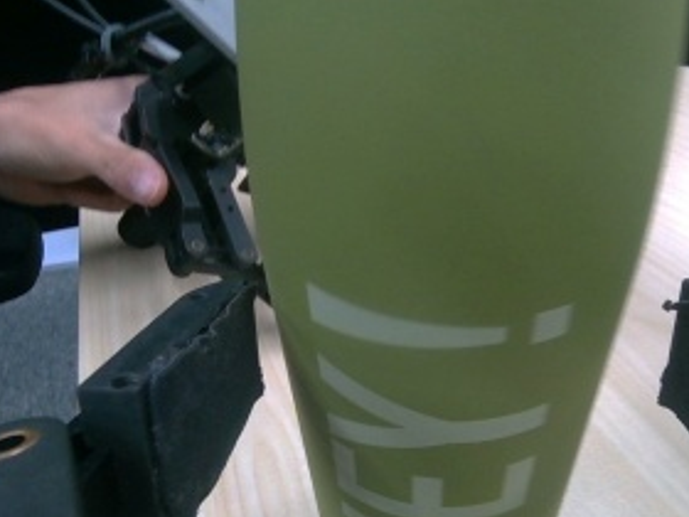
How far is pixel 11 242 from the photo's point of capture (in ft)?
1.105

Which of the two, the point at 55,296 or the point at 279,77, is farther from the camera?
the point at 55,296

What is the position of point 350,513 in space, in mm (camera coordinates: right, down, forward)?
(1, 45, 93)

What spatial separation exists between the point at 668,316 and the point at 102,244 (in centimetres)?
32.1

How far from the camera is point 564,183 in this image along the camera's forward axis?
6.1 cm

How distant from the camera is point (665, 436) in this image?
0.196 metres

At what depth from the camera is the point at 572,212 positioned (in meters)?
0.063

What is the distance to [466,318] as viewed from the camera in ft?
0.234

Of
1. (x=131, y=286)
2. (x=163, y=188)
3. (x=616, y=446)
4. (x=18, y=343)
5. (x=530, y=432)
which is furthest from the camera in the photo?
(x=18, y=343)

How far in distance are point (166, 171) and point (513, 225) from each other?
7.99 inches

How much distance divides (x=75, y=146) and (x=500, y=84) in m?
0.234

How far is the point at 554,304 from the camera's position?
0.071 metres

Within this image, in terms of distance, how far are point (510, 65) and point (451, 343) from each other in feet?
0.124

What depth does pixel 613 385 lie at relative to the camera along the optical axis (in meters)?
0.219

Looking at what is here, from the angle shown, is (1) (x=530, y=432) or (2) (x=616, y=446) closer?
(1) (x=530, y=432)

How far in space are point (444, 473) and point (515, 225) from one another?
0.165ft

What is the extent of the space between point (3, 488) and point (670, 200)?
37.6 cm

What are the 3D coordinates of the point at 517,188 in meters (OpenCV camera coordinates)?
(0.020, -0.008, 0.061)

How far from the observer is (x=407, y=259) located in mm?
68

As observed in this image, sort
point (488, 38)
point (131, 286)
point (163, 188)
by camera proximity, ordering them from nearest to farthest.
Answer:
1. point (488, 38)
2. point (163, 188)
3. point (131, 286)

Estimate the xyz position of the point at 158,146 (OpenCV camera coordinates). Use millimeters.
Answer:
(-78, -48, 240)

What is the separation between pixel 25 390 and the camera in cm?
110.7

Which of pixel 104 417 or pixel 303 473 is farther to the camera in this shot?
pixel 303 473
